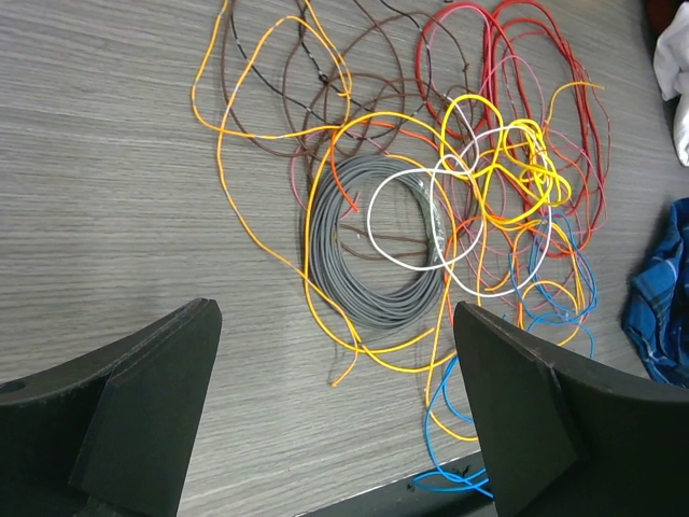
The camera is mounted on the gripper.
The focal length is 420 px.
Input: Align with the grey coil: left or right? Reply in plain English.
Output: It's right for the grey coil.
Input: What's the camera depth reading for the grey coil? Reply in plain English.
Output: Approximately 0.289 meters.
